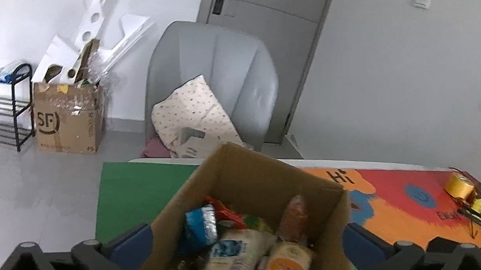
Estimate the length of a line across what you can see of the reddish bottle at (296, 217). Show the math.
Real span ≈ 3.0 cm
Endpoints: (281, 217), (307, 218)
Span in the image = √((307 − 281)² + (218 − 217)²) = 26 px
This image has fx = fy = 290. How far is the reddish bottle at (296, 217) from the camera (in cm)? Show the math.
Depth = focal length × real span ÷ span in the image = 290 × 3.0 ÷ 26 = 33.5 cm
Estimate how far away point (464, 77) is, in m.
0.954
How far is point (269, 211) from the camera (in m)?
0.350
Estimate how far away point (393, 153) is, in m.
1.341
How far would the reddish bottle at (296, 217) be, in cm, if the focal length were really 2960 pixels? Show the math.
Depth = focal length × real span ÷ span in the image = 2960 × 3.0 ÷ 26 = 341.5 cm
